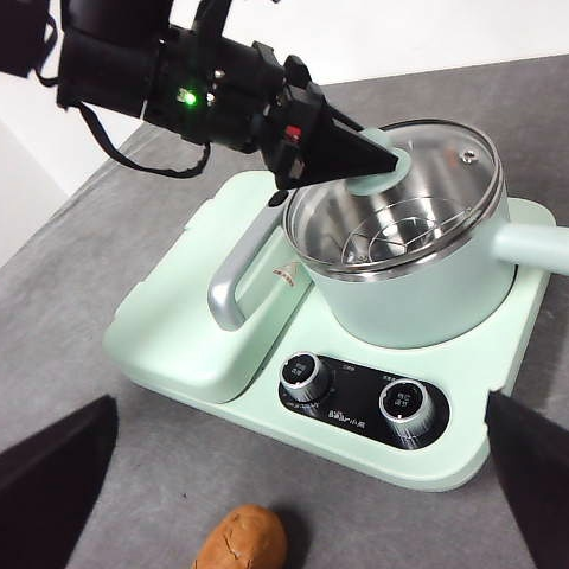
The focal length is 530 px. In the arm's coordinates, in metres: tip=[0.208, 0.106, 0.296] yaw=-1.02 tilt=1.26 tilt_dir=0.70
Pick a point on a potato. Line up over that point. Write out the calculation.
Potato: at (241, 539)
Spot straight below the gripper: below the image
Gap right in the image ≈ -0.146 m
Gap up in the image ≈ 0.085 m
Image right, in the arm's axes = (cos(yaw), sin(yaw)) = (cos(-1.02), sin(-1.02)) = (0.523, -0.852)
Image up, in the arm's axes = (-sin(yaw), cos(yaw)) = (0.852, 0.523)
Move = gap right * image right + gap up * image up = -0.146 * (0.523, -0.852) + 0.085 * (0.852, 0.523) = (-0.004, 0.169) m
Goal = tip + move = (0.208, 0.106) + (-0.004, 0.169) = (0.204, 0.275) m
Length of the move = sqrt((-0.004)^2 + 0.169^2) = 0.169 m
Already lined up (within 0.02 m)? 0.169 >= 0.02, so no
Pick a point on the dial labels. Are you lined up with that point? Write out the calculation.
Dial labels: at (347, 416)
Spot straight below the gripper: below the image
Gap right in the image ≈ -0.061 m
Gap up in the image ≈ 0.150 m
Image right, in the arm's axes = (cos(yaw), sin(yaw)) = (cos(-1.02), sin(-1.02)) = (0.523, -0.852)
Image up, in the arm's axes = (-sin(yaw), cos(yaw)) = (0.852, 0.523)
Move = gap right * image right + gap up * image up = -0.061 * (0.523, -0.852) + 0.150 * (0.852, 0.523) = (0.096, 0.130) m
Goal = tip + move = (0.208, 0.106) + (0.096, 0.130) = (0.304, 0.236) m
Length of the move = sqrt(0.096^2 + 0.130^2) = 0.162 m
Lined up (within 0.02 m)? 0.162 >= 0.02, so no
